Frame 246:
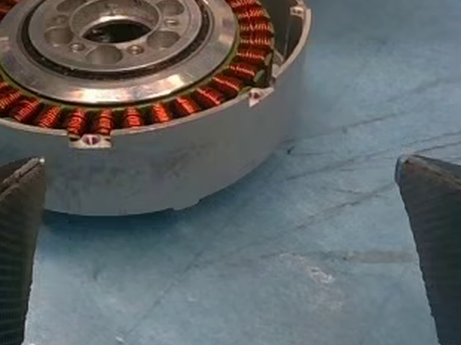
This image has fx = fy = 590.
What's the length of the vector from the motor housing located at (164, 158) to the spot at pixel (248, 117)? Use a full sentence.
The segment joining the motor housing located at (164, 158) and the spot at pixel (248, 117) has a length of 20 mm.
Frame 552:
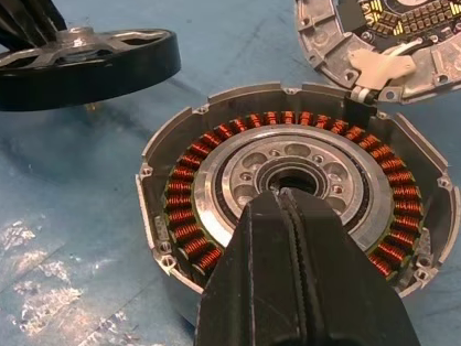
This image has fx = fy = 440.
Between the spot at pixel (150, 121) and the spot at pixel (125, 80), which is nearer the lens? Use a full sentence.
Measured from the camera, the closer of the spot at pixel (125, 80) and the spot at pixel (150, 121) is the spot at pixel (125, 80).
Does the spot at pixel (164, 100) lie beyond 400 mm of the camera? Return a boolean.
False
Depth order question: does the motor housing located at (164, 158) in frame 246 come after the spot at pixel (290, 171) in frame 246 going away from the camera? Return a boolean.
False
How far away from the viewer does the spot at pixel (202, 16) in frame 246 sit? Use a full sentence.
The distance between the lens and the spot at pixel (202, 16) in frame 246 is 149 mm.
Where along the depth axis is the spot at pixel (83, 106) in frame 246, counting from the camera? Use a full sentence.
The distance from the camera to the spot at pixel (83, 106) in frame 246 is 127 mm.
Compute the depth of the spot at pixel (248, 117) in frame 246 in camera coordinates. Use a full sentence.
The distance between the camera and the spot at pixel (248, 117) in frame 246 comes out to 125 mm.
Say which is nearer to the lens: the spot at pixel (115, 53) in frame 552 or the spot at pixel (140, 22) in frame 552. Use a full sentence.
Of the spot at pixel (115, 53) in frame 552 and the spot at pixel (140, 22) in frame 552, the shallower in depth is the spot at pixel (115, 53) in frame 552.
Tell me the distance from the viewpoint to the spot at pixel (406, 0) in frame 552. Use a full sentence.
The image puts the spot at pixel (406, 0) in frame 552 at a depth of 161 mm.
